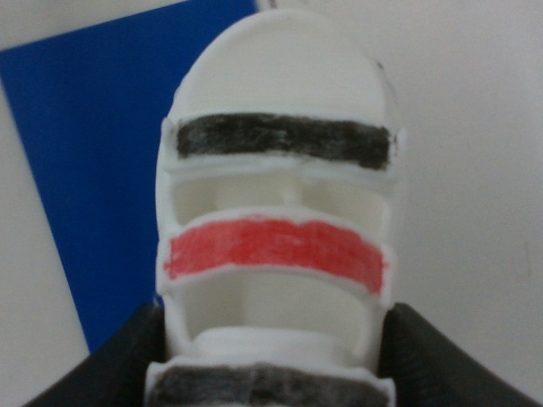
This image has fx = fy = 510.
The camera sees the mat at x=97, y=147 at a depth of 194 millimeters.
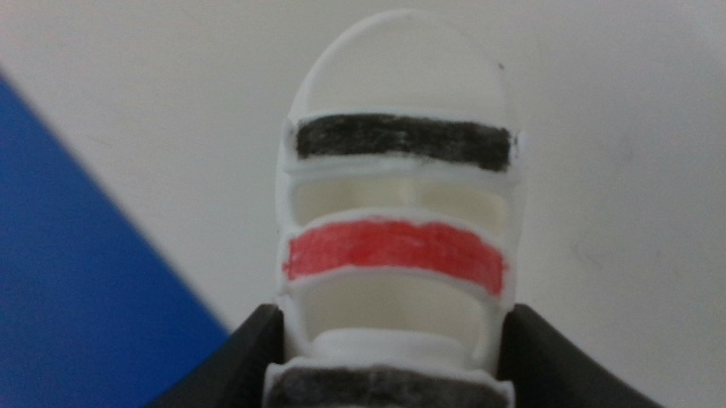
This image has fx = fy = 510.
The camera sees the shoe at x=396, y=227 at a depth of 87 millimeters.
